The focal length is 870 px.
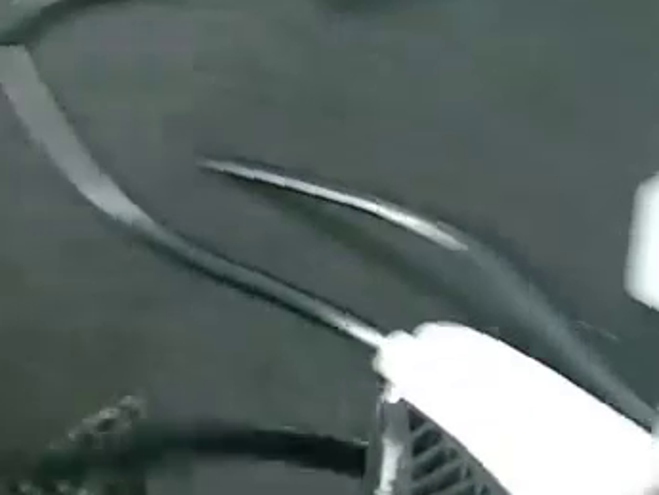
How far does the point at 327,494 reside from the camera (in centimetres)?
20.3

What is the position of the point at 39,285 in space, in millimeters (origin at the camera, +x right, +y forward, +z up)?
(-71, 207, -9)

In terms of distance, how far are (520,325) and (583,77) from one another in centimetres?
6.4

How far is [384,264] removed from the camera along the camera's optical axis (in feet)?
0.707

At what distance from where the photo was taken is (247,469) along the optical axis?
20.3cm

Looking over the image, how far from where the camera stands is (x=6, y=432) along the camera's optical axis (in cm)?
20.0

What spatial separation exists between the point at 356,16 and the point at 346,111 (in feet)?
0.082

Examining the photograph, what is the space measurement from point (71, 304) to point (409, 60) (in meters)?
0.104

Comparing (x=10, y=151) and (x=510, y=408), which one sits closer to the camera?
(x=510, y=408)

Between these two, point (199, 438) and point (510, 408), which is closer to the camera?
point (510, 408)

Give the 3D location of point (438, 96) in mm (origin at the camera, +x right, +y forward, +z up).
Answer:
(26, 225, 37)

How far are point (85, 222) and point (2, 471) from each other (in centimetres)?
6.4

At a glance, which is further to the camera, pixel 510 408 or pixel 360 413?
pixel 360 413

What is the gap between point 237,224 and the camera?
21.4 centimetres

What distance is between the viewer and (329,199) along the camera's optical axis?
0.710 feet

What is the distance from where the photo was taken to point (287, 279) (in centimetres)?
21.3

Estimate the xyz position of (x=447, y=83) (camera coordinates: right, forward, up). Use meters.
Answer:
(0.029, 0.226, 0.040)

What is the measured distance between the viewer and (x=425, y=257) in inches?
8.52

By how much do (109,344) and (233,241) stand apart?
0.130 ft

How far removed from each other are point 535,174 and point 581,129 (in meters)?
0.016

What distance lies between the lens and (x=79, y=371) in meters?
0.204
